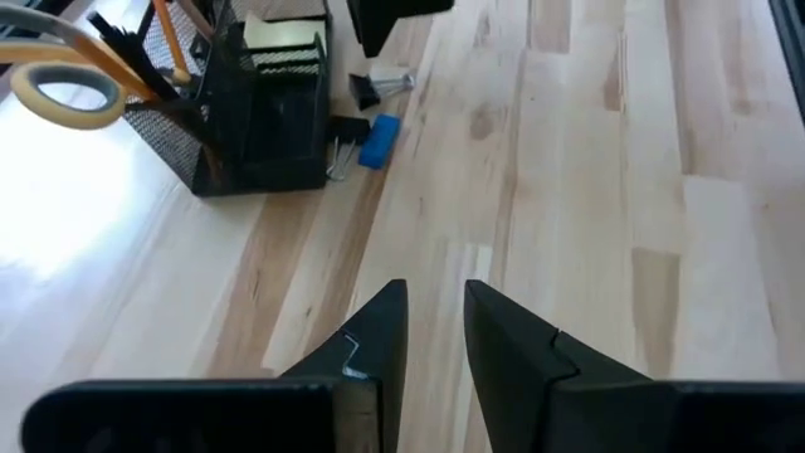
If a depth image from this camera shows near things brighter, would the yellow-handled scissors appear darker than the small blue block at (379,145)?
no
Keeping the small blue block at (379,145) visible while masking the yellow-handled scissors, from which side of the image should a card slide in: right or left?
left
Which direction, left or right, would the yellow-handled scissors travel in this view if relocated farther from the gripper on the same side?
left
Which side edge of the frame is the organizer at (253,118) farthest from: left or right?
right
